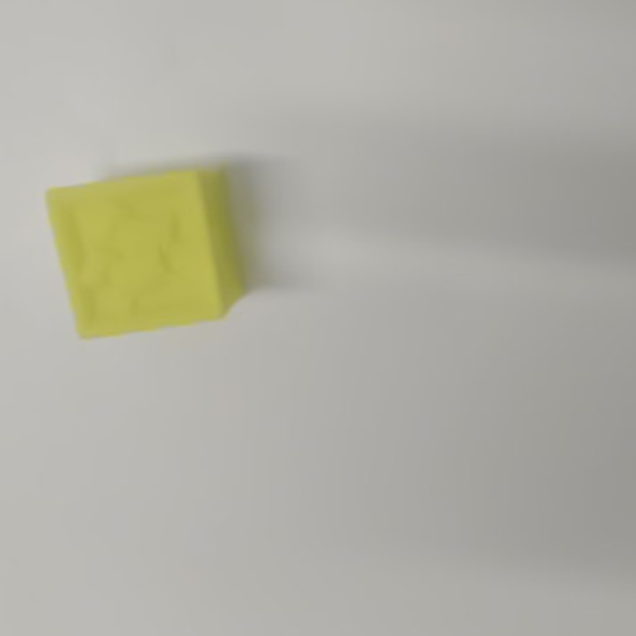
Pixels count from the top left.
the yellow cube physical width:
0.06 meters
